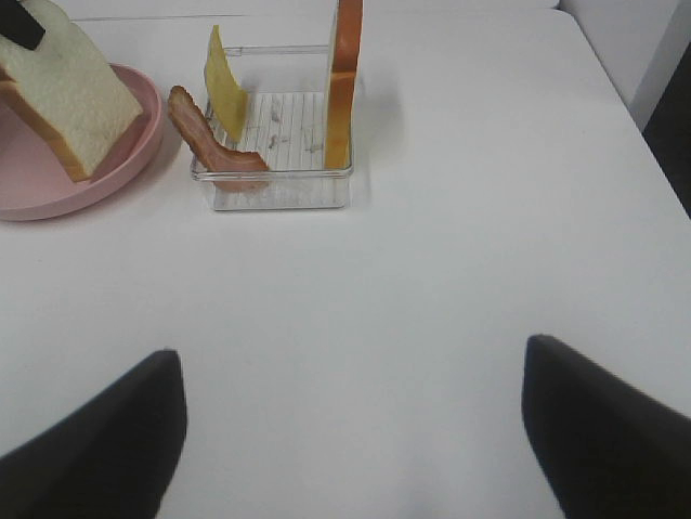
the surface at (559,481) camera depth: 11 centimetres
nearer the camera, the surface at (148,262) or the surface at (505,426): the surface at (505,426)
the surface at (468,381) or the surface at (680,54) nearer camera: the surface at (468,381)
